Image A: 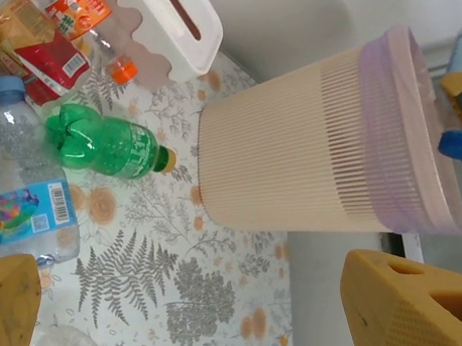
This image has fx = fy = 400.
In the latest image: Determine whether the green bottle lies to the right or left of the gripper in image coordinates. Left
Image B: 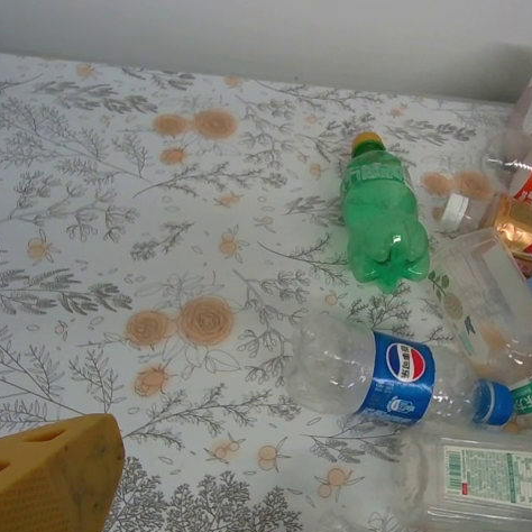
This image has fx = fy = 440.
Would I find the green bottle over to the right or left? Right
